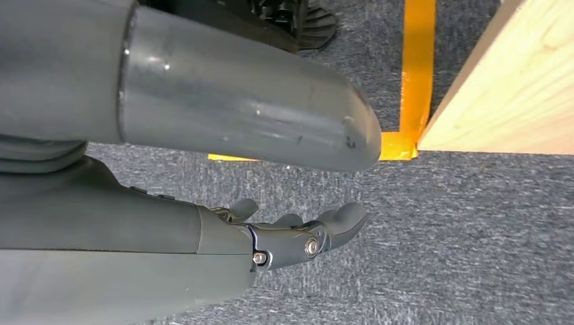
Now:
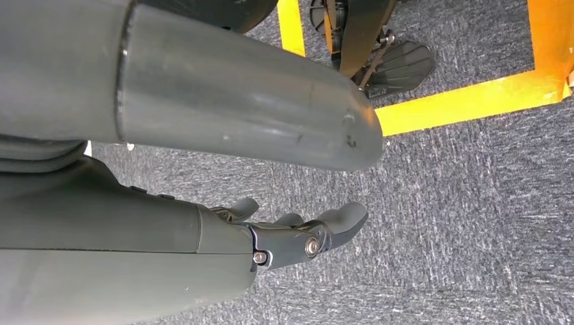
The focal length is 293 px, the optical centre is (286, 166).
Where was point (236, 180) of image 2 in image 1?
[146, 176]
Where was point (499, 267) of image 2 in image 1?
[353, 280]
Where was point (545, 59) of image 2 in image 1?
[406, 126]
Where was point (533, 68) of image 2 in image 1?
[398, 130]
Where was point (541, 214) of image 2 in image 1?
[386, 242]
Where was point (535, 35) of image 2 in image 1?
[403, 106]
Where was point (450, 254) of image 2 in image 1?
[320, 266]
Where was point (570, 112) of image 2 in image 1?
[415, 168]
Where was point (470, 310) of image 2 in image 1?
[328, 313]
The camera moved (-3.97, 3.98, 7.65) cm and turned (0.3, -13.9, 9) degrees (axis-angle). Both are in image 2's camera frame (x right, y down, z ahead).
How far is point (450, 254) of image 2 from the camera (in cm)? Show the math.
In image 1: (320, 266)
Lens distortion: small
Without the rotation = (320, 266) rotated by (-0.3, 13.9, -9) degrees = (412, 262)
Parallax in x = 412 - 450 = -38 px
Pixels from centre = 412 - 286 = 126 px
Depth = (focal length × move right - pixels from centre × move ahead) / parallax = (293 × (-3.97) - 126 × 7.65) / (-38) = (-1163.21 - 963.9) / (-38) = -2127.11 / (-38) = 56.0 cm
